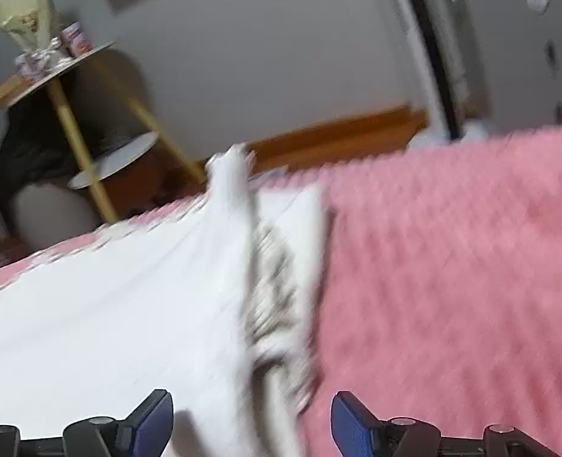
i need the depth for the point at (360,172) 12.8 inches
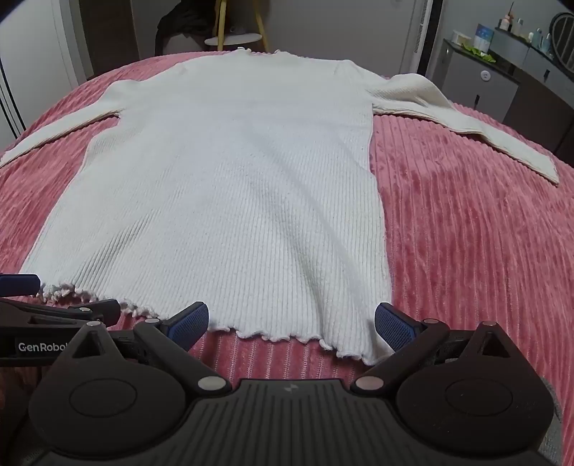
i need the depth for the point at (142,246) 8.0 inches
